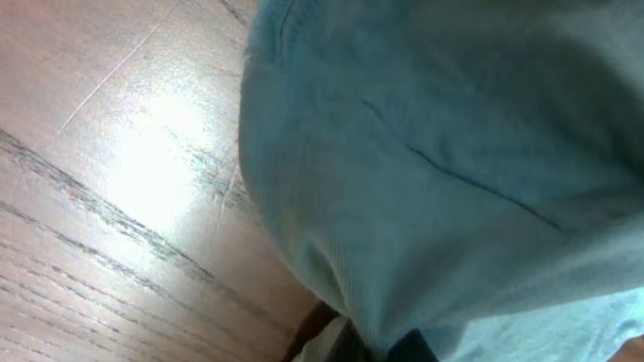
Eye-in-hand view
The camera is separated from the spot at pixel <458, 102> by 148 millimeters.
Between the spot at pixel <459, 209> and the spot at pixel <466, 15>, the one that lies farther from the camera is the spot at pixel <459, 209>.
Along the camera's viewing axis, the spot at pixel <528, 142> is 153 millimeters out.
